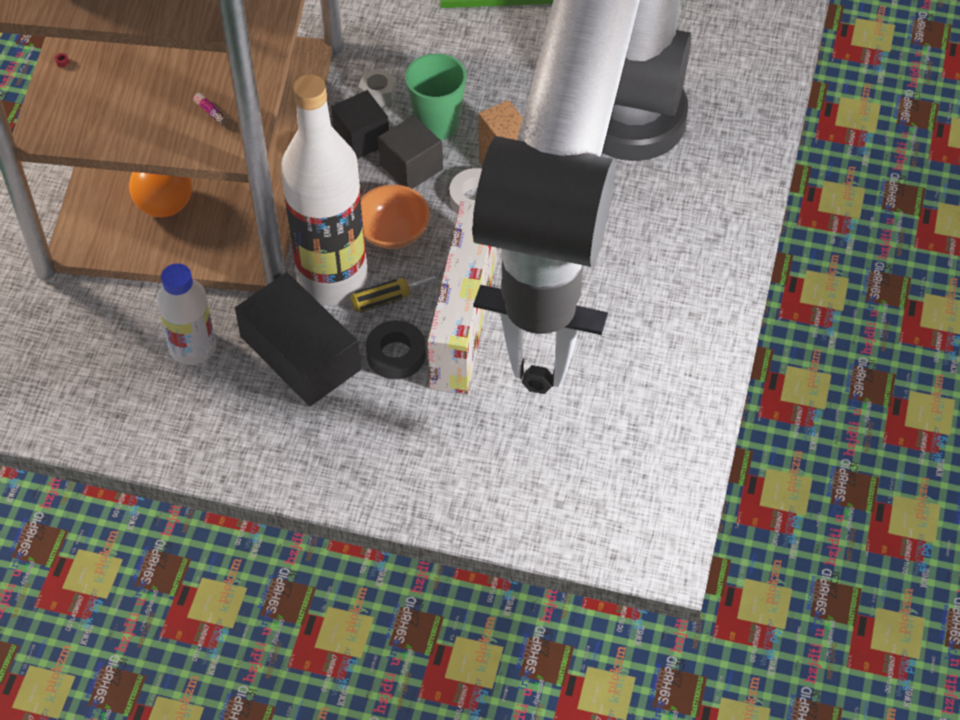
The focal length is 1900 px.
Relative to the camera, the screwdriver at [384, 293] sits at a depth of 1.99 m.
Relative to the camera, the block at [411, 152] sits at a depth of 2.06 m.
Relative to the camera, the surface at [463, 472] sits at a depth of 1.89 m.
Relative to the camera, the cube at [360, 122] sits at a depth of 2.09 m.
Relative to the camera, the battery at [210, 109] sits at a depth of 1.89 m.
